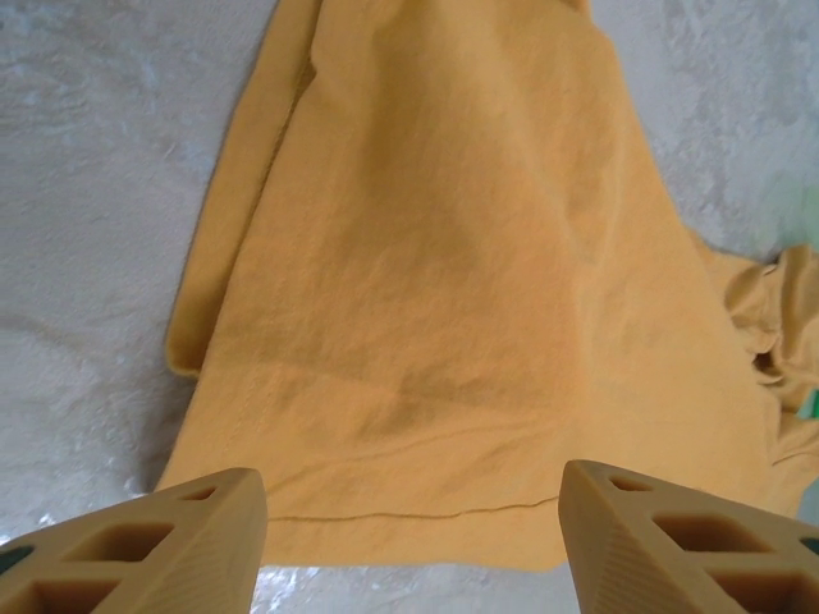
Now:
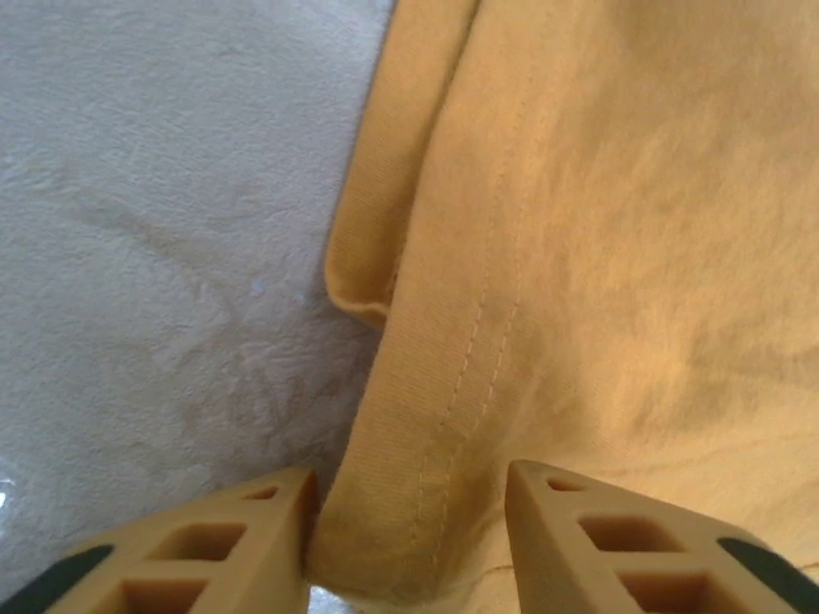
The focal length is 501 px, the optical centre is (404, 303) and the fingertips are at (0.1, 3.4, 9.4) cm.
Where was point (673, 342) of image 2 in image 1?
[389, 380]
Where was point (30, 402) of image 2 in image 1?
out of view
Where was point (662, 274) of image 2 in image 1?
[385, 339]
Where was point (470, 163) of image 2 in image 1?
[261, 275]
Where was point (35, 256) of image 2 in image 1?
out of view
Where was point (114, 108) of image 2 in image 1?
[22, 259]
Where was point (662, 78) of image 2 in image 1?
[387, 219]
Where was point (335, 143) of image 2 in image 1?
[173, 267]
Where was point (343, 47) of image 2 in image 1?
[176, 208]
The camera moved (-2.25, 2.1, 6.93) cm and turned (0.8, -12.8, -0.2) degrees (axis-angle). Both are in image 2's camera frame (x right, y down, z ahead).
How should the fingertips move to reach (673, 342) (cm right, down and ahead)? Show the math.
Match in image 1: (389, 380)
Lens distortion: small
Corrected for the turn = (389, 380) rotated by (-0.8, 12.8, 0.2) degrees = (502, 389)
Shift in x = 502 - 673 = -171 px
Pixels from centre = 502 - 404 = 98 px
Depth = (focal length * move right - pixels from centre * move ahead) / shift = (501 * (-2.25) - 98 * 6.93) / (-171) = (-1127.25 - 679.14) / (-171) = -1806.39 / (-171) = 10.6 cm
Right of the camera = (x - centre x) * depth / focal length = (673 - 404) * 10.6 / 501 = 5.7 cm
Down from the camera = (y - centre y) * depth / focal length = (342 - 303) * 10.6 / 501 = 0.8 cm
From the fingertips = (right, down, depth) - fingertips = (5.7, 0.8, 10.6) - (0.1, 3.4, 9.4) = (5.6, -2.6, 1.2) cm
Between the fingers? no
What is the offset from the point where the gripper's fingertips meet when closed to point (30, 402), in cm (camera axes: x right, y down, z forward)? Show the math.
Match in image 1: out of view, so can't triangulate
Depth by eye ≈ 7.8 cm
Right of the camera = (x - centre x) * depth / focal length = (30 - 404) * 7.8 / 501 = -5.8 cm
Down from the camera = (y - centre y) * depth / focal length = (402 - 303) * 7.8 / 501 = 1.5 cm
From the fingertips = (right, down, depth) - fingertips = (-5.8, 1.5, 7.8) - (0.1, 3.4, 9.4) = (-5.9, -1.9, -1.6) cm
Between the fingers? no
